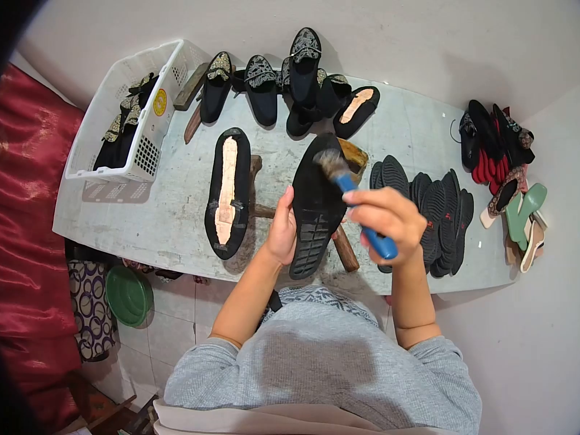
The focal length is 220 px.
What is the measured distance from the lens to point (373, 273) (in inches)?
20.69

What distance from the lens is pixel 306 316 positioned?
1.052 feet

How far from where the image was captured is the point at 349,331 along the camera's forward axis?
0.268 metres

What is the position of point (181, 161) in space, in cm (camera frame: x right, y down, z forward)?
(-31.7, -15.7, 57.7)

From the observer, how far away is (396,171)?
52.1cm

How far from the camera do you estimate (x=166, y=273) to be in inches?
45.81

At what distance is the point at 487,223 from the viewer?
0.535 metres

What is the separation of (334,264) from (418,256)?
0.302 metres

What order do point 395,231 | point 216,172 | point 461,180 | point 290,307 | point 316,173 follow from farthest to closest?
point 461,180 > point 216,172 > point 290,307 > point 316,173 > point 395,231

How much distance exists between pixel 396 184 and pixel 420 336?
366 millimetres

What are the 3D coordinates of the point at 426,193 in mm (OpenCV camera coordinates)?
(356, -64, 503)

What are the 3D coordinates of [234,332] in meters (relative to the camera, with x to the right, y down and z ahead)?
(-0.097, 0.188, 0.327)

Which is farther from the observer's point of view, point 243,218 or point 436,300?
point 436,300

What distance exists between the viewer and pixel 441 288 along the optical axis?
50.8 cm

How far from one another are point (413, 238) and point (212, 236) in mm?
338

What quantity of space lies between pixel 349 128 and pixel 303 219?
1.234ft

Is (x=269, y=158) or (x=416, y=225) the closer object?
(x=416, y=225)

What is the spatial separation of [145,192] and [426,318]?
0.737m

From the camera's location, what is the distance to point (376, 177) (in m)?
0.537

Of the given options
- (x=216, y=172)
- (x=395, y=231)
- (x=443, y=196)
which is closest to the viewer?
(x=395, y=231)

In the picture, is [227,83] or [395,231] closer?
[395,231]

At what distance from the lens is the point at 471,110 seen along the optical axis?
0.543 m

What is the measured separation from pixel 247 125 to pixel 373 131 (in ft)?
1.217
